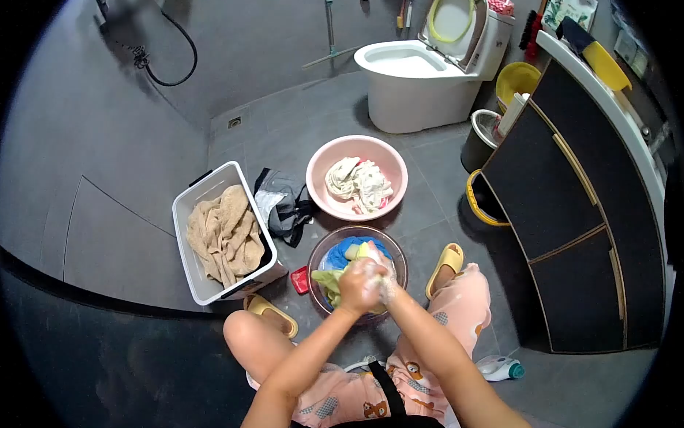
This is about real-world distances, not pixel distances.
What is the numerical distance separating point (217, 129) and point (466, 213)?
60.59 inches

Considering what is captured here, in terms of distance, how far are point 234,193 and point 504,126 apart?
981 mm

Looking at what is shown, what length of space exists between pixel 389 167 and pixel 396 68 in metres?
0.447

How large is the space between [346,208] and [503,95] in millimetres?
983

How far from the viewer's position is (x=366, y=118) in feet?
3.900

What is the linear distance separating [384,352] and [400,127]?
1.161m

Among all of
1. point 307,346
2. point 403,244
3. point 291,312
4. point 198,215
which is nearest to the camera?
point 307,346

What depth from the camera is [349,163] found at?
0.967 metres

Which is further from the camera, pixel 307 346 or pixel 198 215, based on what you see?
pixel 198 215

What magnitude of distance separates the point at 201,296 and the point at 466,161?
5.695 feet

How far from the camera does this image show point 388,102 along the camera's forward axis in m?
1.135

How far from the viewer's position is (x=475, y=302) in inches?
13.92

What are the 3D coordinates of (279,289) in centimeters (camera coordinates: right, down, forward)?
(-24.6, 30.1, 83.6)

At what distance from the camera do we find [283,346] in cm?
36.7

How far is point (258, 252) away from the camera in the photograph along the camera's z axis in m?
0.752

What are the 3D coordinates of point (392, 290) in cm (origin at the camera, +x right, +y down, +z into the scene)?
(10.1, 15.2, 42.5)

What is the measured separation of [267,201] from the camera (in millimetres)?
875

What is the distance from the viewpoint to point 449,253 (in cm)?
82.1

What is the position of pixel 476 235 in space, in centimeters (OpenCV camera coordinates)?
(61.4, 9.7, 89.3)

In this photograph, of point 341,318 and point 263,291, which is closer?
point 341,318

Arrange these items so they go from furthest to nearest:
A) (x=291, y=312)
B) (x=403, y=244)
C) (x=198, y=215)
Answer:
(x=403, y=244), (x=291, y=312), (x=198, y=215)

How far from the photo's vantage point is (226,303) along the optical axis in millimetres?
771
